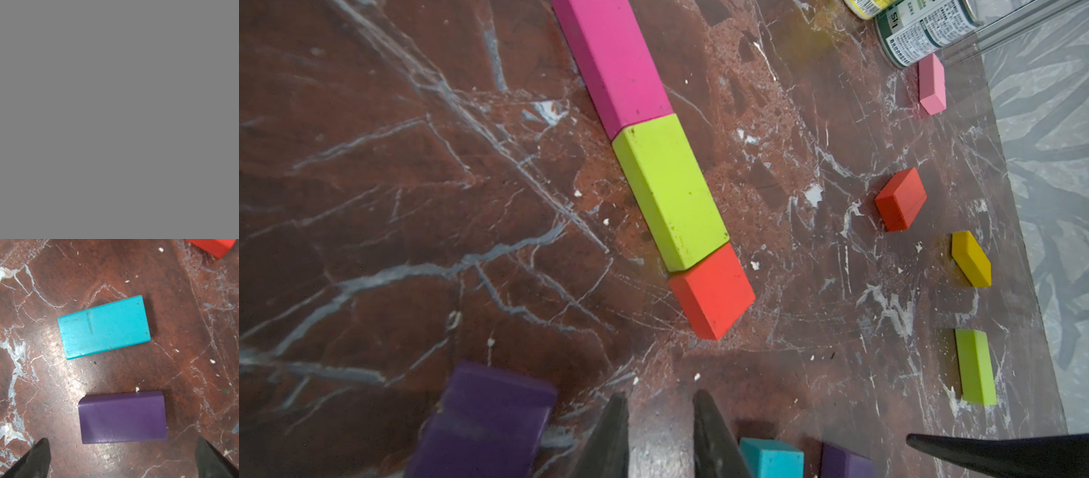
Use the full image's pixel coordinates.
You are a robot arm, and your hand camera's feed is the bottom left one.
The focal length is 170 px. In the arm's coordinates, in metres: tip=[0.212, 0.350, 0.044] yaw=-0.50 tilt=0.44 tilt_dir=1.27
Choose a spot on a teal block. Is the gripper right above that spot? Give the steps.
Teal block: at (104, 326)
Spot straight below the gripper: (125, 427)
Error right in the picture ≈ -0.015 m
Error up in the picture ≈ 0.066 m
Picture right, in the arm's axes = (cos(yaw), sin(yaw)) = (cos(-0.50), sin(-0.50)) = (0.878, -0.479)
Picture up, in the arm's axes = (-sin(yaw), cos(yaw)) = (0.479, 0.878)
Move = error right × picture right + error up × picture up = -0.015 × (0.878, -0.479) + 0.066 × (0.479, 0.878) = (0.018, 0.065) m
New position = tip + move = (0.212, 0.350) + (0.018, 0.065) = (0.230, 0.415) m
Distance to move = √(0.018² + 0.065²) = 0.067 m
Lined up (within 0.02 m)? 0.067 ≥ 0.02, so no
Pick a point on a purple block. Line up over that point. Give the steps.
Purple block: at (121, 417)
Spot straight below the gripper: (125, 427)
Error right in the picture ≈ -0.002 m
Error up in the picture ≈ 0.007 m
Picture right, in the arm's axes = (cos(yaw), sin(yaw)) = (cos(-0.50), sin(-0.50)) = (0.878, -0.479)
Picture up, in the arm's axes = (-sin(yaw), cos(yaw)) = (0.479, 0.878)
Move = error right × picture right + error up × picture up = -0.002 × (0.878, -0.479) + 0.007 × (0.479, 0.878) = (0.002, 0.007) m
New position = tip + move = (0.212, 0.350) + (0.002, 0.007) = (0.214, 0.357) m
Distance to move = √(0.002² + 0.007²) = 0.007 m
Lined up before the move (within 0.02 m)? 0.007 < 0.02, so yes
